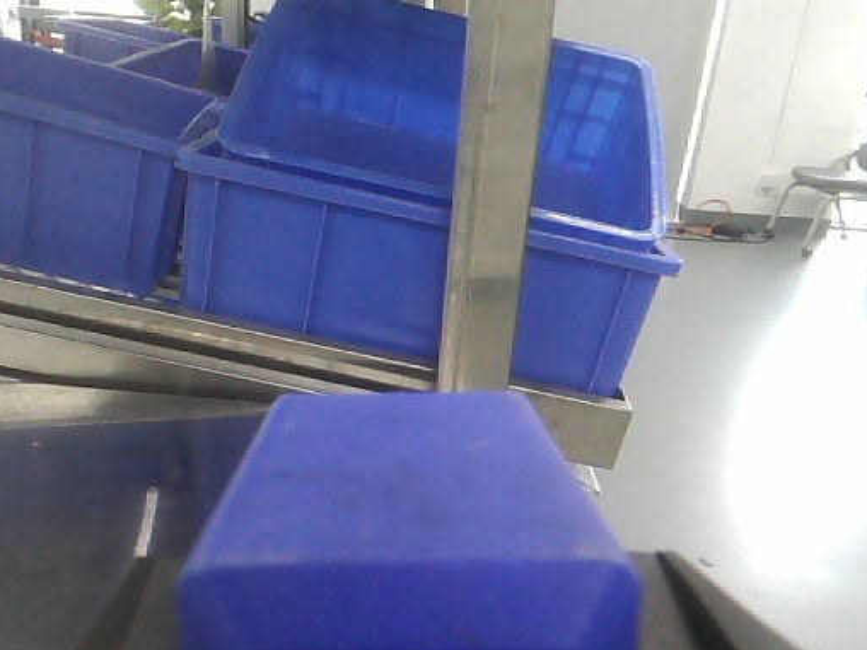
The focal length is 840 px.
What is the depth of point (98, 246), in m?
0.84
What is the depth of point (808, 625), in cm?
164.3
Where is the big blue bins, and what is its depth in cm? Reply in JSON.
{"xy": [372, 256], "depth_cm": 78.4}
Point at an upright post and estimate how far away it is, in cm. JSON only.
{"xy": [495, 190], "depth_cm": 68.7}
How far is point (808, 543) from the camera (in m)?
1.91
